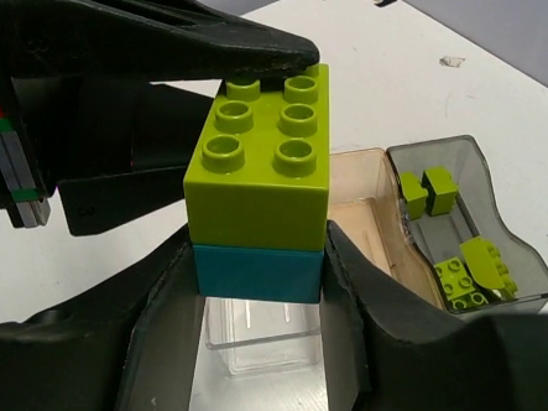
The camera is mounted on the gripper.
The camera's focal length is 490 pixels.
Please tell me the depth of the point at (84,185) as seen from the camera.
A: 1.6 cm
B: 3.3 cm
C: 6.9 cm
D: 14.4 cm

D

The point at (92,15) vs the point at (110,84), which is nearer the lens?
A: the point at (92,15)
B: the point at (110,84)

A

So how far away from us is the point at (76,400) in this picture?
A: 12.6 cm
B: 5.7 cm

B

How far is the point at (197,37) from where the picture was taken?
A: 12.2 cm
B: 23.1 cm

A

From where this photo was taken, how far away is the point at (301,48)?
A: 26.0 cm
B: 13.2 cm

B

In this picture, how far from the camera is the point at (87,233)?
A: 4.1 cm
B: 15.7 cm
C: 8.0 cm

B

